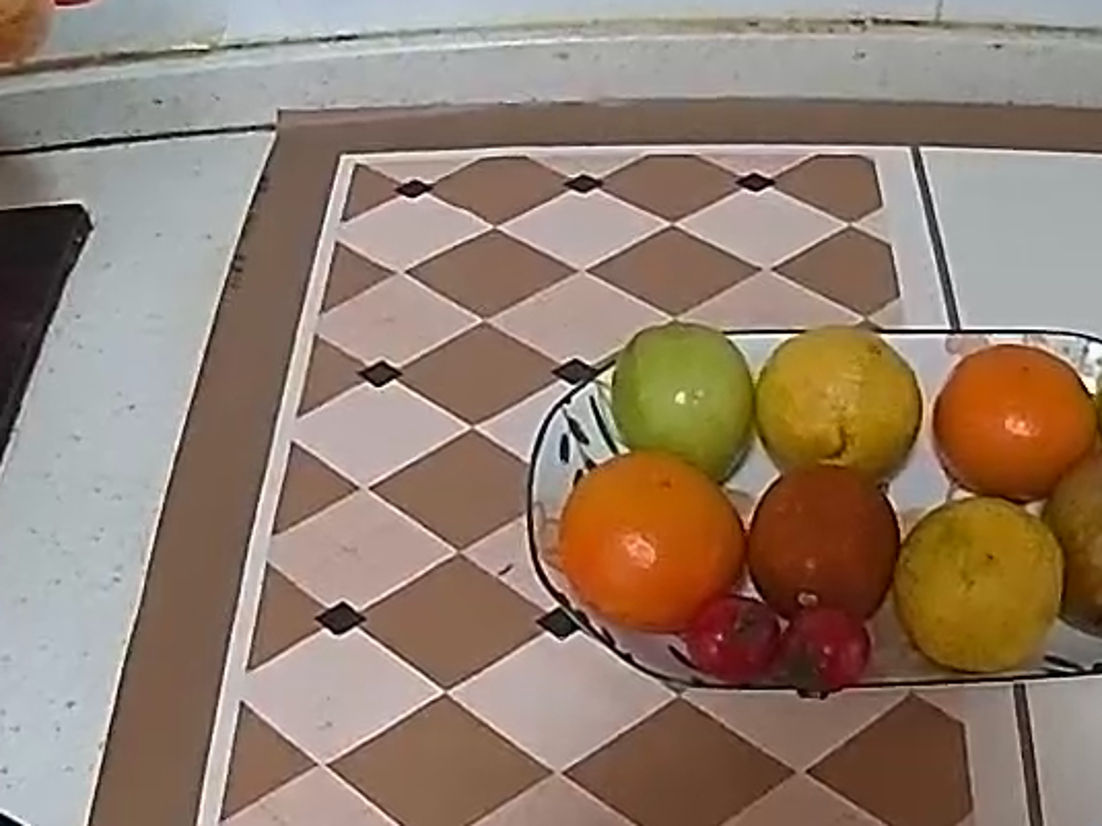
- If I add a logo on one half, which half makes it overlap the part of the patterned plate located at (1084, 359), right or left?
- right
- Sweeping upward from the bottom border of the picture, would the green apple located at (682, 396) be reached after the big orange located at (649, 544)?
- yes
